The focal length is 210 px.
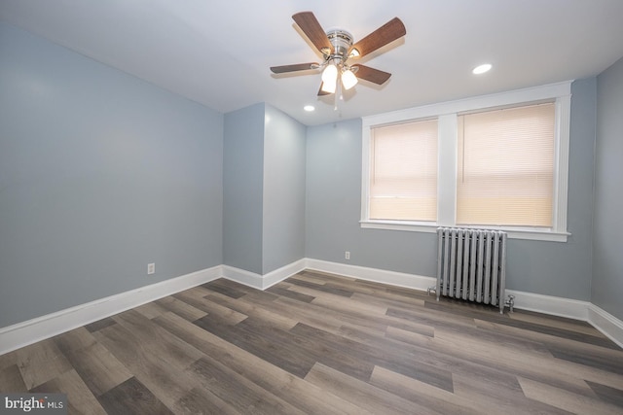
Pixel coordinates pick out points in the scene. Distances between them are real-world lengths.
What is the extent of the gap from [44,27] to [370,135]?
11.1 feet

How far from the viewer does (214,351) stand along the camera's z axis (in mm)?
1684

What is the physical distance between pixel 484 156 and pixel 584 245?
1297 millimetres

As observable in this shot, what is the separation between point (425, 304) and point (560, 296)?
1343 millimetres

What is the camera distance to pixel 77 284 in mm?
1951

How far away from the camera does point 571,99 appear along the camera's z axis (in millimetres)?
2186

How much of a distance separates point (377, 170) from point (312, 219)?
132 cm

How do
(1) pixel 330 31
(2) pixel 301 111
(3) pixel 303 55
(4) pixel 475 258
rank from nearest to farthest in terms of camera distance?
(1) pixel 330 31 < (3) pixel 303 55 < (4) pixel 475 258 < (2) pixel 301 111

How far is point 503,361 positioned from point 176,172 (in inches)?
147

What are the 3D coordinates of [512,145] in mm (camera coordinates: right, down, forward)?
(2357, -731, 2467)

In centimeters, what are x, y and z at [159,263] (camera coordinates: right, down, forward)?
(-184, 68, 254)

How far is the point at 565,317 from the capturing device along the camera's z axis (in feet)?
7.20

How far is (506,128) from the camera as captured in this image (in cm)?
248

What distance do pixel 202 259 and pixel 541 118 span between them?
4.53 m

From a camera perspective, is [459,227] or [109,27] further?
[459,227]

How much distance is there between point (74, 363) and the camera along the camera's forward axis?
1517 mm

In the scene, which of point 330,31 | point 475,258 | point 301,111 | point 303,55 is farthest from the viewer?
point 301,111

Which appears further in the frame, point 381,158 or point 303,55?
point 381,158

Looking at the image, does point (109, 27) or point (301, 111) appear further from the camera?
point (301, 111)

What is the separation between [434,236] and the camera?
2799 mm

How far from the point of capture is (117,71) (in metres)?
2.15

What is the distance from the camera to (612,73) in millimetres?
1924

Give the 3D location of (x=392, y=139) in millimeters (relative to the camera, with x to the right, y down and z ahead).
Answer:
(1203, -1009, 3113)
